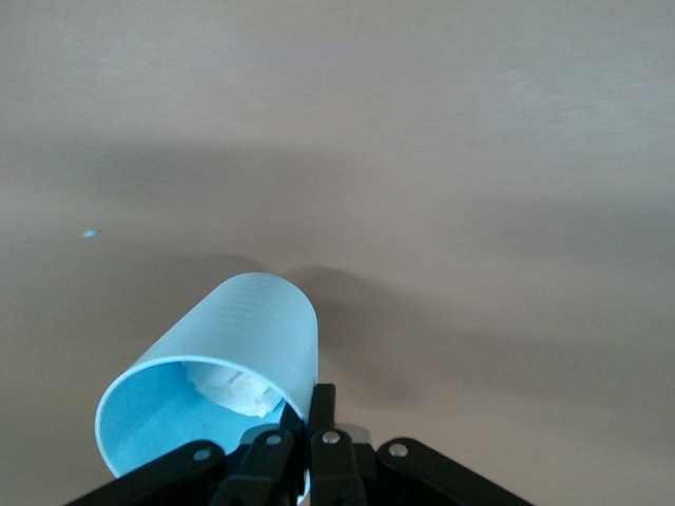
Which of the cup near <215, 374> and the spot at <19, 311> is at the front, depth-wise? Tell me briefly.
The cup near <215, 374> is nearer.

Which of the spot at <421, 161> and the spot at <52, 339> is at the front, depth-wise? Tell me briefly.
The spot at <421, 161> is nearer.

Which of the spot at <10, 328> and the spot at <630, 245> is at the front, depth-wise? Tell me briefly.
The spot at <630, 245> is nearer.

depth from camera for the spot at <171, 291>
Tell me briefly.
The depth is 24.5 cm.

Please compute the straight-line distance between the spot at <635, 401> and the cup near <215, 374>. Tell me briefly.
The distance is about 24.0 cm.

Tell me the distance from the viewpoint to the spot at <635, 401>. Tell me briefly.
Estimated at 23.9 cm.

